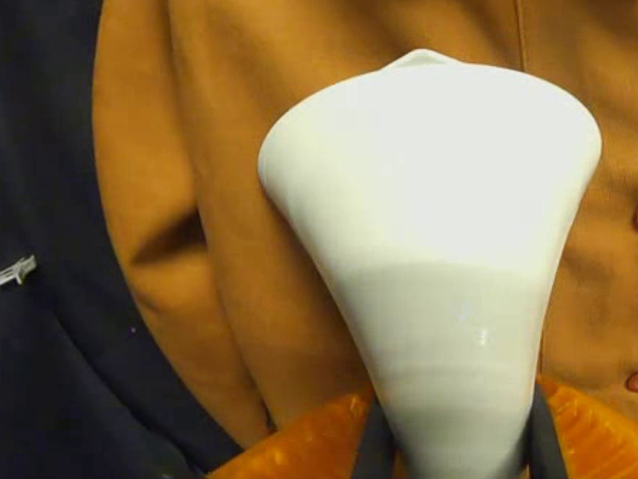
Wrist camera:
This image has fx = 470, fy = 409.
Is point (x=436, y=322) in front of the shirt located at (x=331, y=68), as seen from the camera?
yes
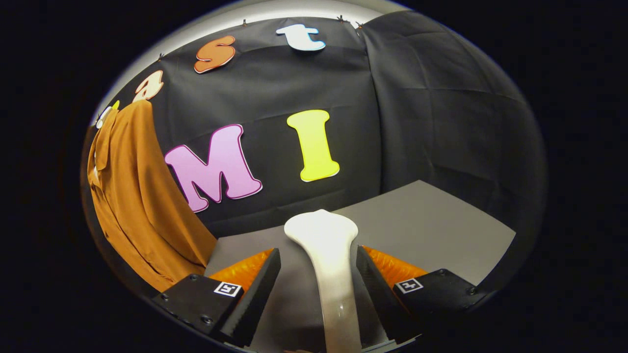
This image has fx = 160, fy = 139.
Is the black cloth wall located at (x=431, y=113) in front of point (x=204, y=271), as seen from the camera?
no
